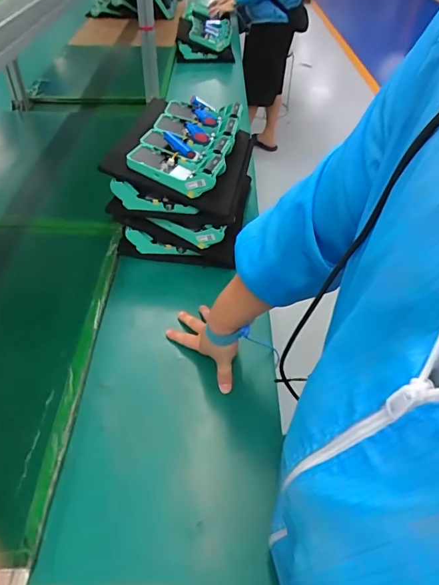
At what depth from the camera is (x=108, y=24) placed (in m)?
2.028

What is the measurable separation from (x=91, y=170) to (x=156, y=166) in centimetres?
56.4

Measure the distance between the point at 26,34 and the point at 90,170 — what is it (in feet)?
2.532

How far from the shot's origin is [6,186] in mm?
1396

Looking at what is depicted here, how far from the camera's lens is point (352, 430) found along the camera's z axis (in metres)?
0.271

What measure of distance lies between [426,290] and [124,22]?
2458 mm

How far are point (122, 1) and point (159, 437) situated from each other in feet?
7.466

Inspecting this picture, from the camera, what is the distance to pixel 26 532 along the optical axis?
1.672ft

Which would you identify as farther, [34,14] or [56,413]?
[56,413]

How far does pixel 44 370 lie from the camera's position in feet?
2.369

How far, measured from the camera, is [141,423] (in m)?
0.649

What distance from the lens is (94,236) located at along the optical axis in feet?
2.859

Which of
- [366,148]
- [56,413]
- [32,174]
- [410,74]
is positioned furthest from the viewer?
[32,174]

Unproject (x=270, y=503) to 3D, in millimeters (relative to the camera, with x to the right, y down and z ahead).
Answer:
(70, 291, 613)

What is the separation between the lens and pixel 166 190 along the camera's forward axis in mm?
750

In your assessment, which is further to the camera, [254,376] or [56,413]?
[254,376]

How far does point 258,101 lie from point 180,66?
73.6 cm

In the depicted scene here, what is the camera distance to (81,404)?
2.082 ft

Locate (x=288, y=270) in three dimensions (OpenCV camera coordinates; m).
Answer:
(0.077, -0.026, 0.465)

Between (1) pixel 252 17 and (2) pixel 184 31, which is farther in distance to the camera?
(1) pixel 252 17

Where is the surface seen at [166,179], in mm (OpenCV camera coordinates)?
(-97, -208, 740)

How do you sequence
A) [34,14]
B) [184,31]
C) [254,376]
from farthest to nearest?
[184,31]
[254,376]
[34,14]

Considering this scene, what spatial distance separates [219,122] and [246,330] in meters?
0.507
